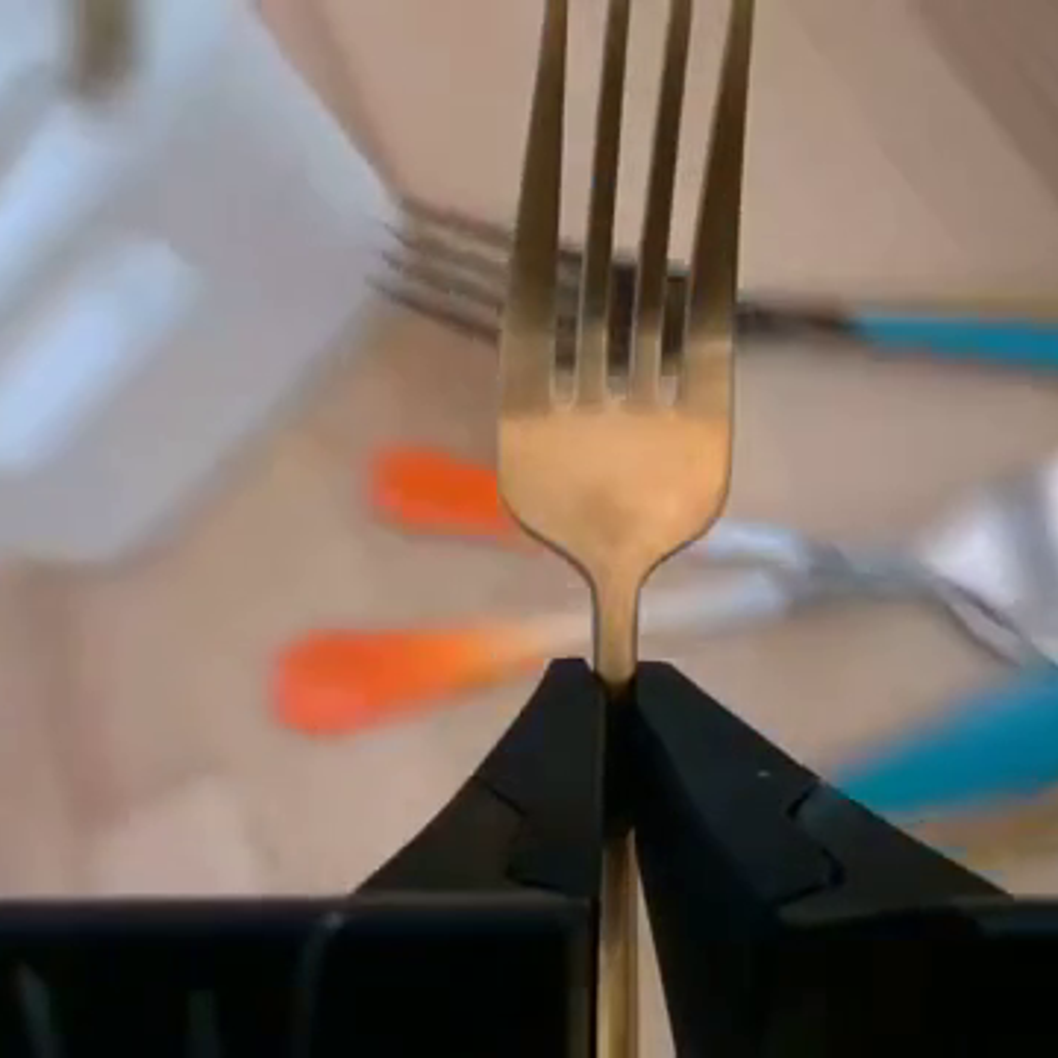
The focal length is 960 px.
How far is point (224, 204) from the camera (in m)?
0.248
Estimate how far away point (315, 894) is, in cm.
19.4
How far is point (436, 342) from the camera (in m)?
0.213
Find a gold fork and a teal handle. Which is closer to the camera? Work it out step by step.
Gold fork: at (612, 442), depth ≈ 10.2 cm
Teal handle: at (1024, 736), depth ≈ 15.2 cm
Compare the depths: 10.2 < 15.2
Answer: gold fork
